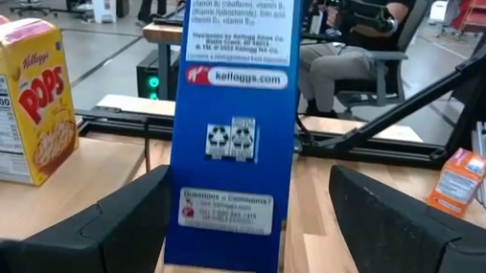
Measured against the orange box located at x=465, y=170, the carton located at x=7, y=56 falls to the left in the image.
the depth move for the orange box located at x=465, y=170 to reach the carton located at x=7, y=56, relative to the camera, is closer
Along the image's vertical axis, the orange box located at x=465, y=170 is displaced from the carton located at x=7, y=56 in this direction: down.
